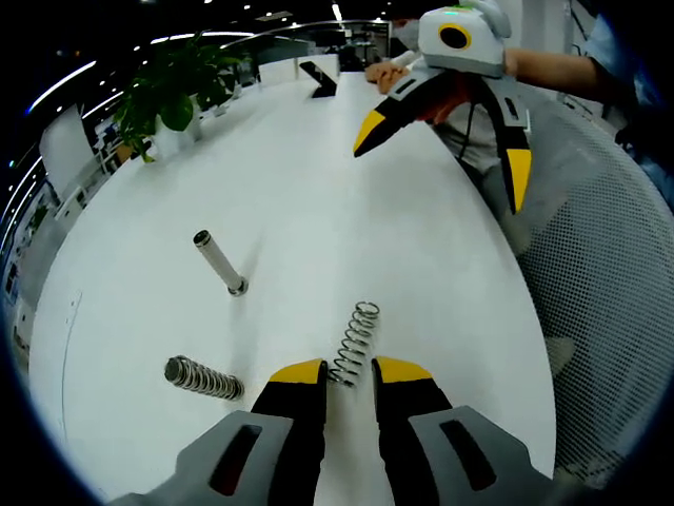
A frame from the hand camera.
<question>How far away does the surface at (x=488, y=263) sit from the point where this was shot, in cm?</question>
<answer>Around 16.4 cm.</answer>
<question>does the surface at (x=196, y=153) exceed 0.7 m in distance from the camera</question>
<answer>No.</answer>
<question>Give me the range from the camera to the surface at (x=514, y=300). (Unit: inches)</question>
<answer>Around 5.5 in.</answer>
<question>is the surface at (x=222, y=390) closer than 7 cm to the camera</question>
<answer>No.</answer>
